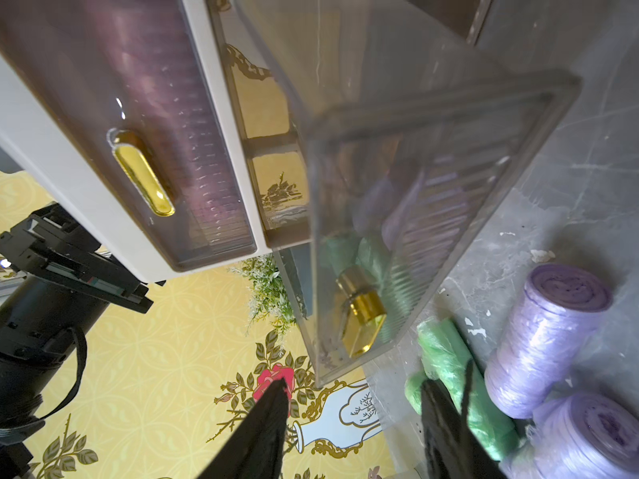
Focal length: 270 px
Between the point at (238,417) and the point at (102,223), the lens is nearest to the point at (102,223).
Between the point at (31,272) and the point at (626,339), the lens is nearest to the point at (626,339).
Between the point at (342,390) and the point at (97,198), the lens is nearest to the point at (97,198).
